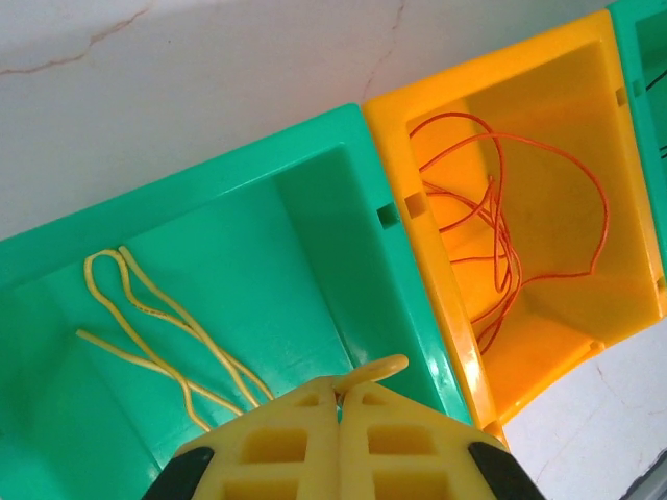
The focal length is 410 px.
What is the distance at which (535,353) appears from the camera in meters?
0.23

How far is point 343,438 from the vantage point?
65 mm

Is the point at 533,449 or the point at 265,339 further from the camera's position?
the point at 533,449

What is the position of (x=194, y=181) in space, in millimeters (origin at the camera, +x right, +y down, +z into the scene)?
(-35, -17, 103)

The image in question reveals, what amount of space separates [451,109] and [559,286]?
117 millimetres

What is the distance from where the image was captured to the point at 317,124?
11.5 cm

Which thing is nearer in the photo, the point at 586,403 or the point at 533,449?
the point at 533,449

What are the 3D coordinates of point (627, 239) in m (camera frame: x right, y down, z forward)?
(0.134, -0.005, 0.185)

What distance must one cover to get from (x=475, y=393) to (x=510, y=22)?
214 millimetres

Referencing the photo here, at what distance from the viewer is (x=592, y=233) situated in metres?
0.20

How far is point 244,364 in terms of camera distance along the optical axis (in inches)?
7.35

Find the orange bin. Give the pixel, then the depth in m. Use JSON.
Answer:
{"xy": [543, 94], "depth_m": 0.185}

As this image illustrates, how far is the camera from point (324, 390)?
84mm

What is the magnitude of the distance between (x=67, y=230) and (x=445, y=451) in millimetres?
91

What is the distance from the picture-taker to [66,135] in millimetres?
153

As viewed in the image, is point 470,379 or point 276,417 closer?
point 276,417

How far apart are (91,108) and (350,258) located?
0.376 feet

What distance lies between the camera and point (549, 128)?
191 mm
